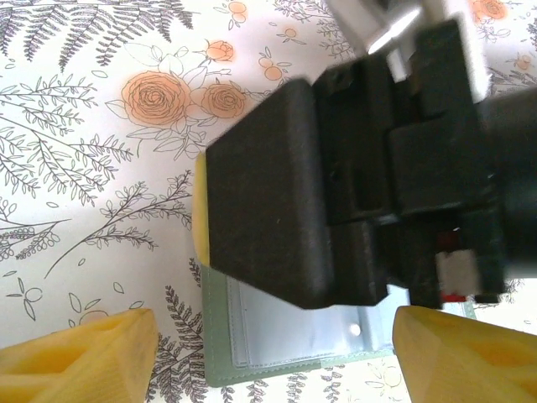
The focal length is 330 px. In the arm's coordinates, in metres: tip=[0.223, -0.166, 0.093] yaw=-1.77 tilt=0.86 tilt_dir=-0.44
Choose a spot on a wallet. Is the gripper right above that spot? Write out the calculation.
Wallet: at (260, 336)
Going straight down, the gripper lands at: (277, 321)
Error right in the image ≈ 0.013 m (measured parallel to the ground, though from here the point appears left of the landing spot)
Error up in the image ≈ -0.004 m
Image right, in the arm's axes = (cos(yaw), sin(yaw)) = (cos(-1.77), sin(-1.77)) = (-0.198, -0.980)
Image up, in the arm's axes = (-sin(yaw), cos(yaw)) = (0.980, -0.198)
Move = error right × image right + error up × image up = 0.013 × (-0.198, -0.980) + (-0.004) × (0.980, -0.198) = (-0.006, -0.012) m
Goal = tip + move = (0.223, -0.166) + (-0.006, -0.012) = (0.217, -0.178) m
Distance to move = √((-0.006)² + (-0.012)²) = 0.013 m
Lined up (within 0.02 m)? 0.013 < 0.02, so yes
